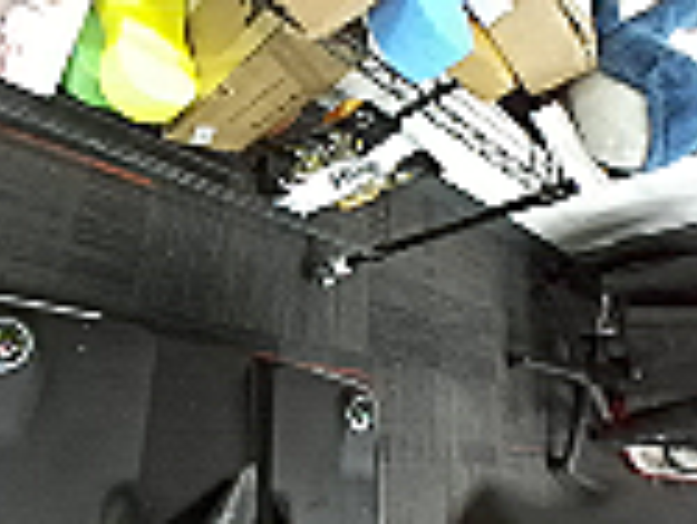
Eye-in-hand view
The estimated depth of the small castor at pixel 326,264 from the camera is 1173mm.
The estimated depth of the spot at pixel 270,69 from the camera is 639mm.
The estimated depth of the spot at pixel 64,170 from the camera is 848mm.
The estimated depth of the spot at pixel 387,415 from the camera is 1282mm.
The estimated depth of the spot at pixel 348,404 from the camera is 823mm.
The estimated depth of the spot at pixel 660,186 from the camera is 1560mm.
